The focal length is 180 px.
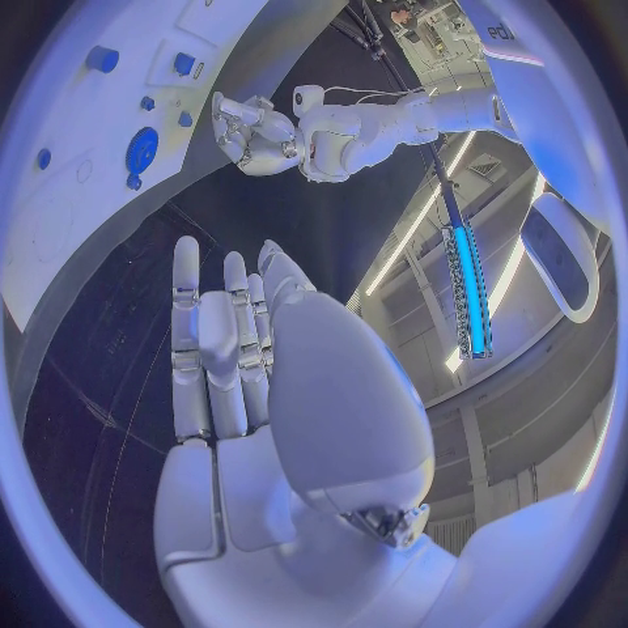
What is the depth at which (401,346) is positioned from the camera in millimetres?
2565

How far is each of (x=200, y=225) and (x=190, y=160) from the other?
57.9 cm

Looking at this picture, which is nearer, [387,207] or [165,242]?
[165,242]

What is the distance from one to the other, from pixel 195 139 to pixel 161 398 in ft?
2.31

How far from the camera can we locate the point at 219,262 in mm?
848

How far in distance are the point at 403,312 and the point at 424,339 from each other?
0.49 m

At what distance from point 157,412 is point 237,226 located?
801 mm

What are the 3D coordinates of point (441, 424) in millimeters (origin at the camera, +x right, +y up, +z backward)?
(1387, -914, -1383)

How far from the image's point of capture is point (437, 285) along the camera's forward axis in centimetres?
226.0

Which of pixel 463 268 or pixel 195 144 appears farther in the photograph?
pixel 463 268

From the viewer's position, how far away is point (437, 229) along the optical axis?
8.076 feet

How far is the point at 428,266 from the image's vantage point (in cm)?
245.1

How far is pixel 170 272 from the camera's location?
64.9cm

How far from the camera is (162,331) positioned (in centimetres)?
57.8

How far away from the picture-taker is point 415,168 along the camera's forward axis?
0.99 m

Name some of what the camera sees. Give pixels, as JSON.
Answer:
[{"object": "board", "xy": [72, 211]}]

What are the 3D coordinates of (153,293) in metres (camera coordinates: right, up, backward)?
(-0.647, 0.070, -0.572)

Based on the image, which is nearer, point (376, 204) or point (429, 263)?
point (376, 204)
